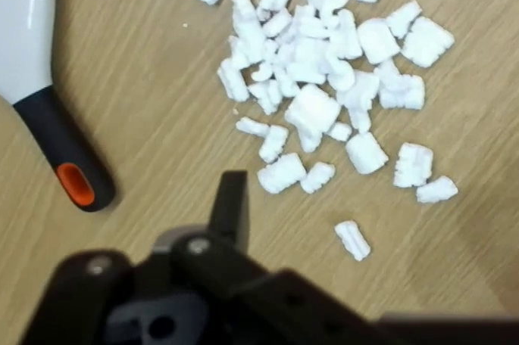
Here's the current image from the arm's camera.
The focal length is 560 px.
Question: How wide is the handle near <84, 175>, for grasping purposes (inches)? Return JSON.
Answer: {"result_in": 1.3}

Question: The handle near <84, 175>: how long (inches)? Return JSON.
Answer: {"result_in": 4.0}

